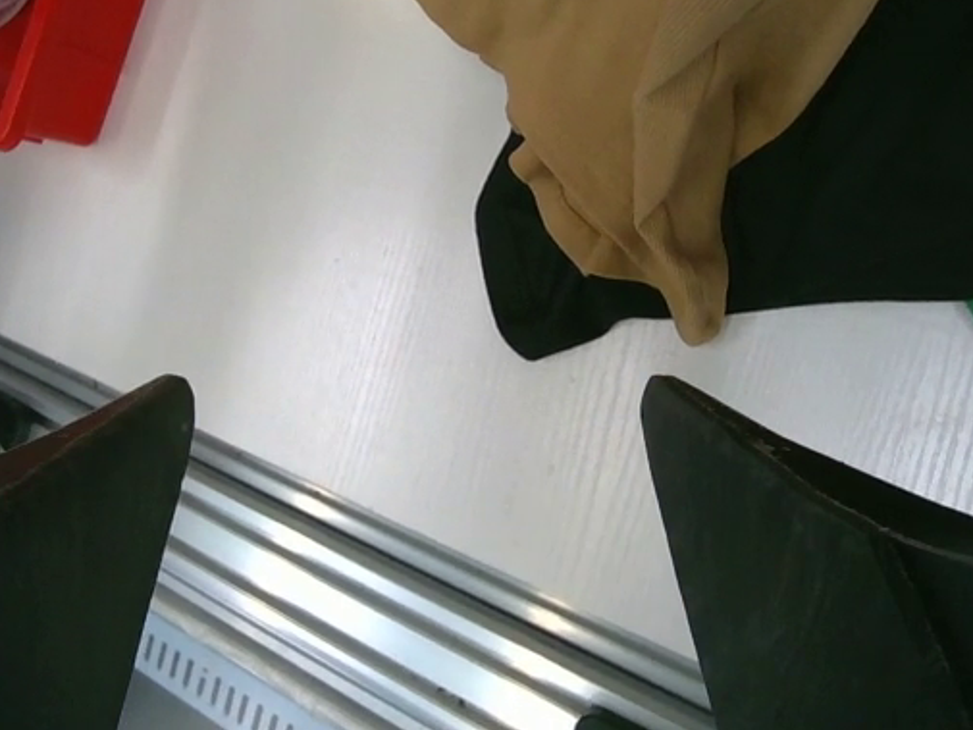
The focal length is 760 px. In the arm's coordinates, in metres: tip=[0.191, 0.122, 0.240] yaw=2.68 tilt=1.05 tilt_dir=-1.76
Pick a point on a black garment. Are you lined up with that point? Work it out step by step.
Black garment: at (898, 182)
Where the gripper would land, going straight down: (628, 374)
Gap right in the picture ≈ 0.109 m
Gap up in the picture ≈ 0.069 m
Picture right, in the arm's axes = (cos(yaw), sin(yaw)) = (cos(2.68), sin(2.68)) = (-0.895, 0.445)
Picture up, in the arm's axes = (-sin(yaw), cos(yaw)) = (-0.445, -0.895)
Move = gap right × picture right + gap up × picture up = 0.109 × (-0.895, 0.445) + 0.069 × (-0.445, -0.895) = (-0.128, -0.013) m
New position = tip + move = (0.191, 0.122) + (-0.128, -0.013) = (0.063, 0.109) m
Length of the move = √((-0.128)² + (-0.013)²) = 0.129 m
Lined up (within 0.02 m)? 0.129 ≥ 0.02, so no
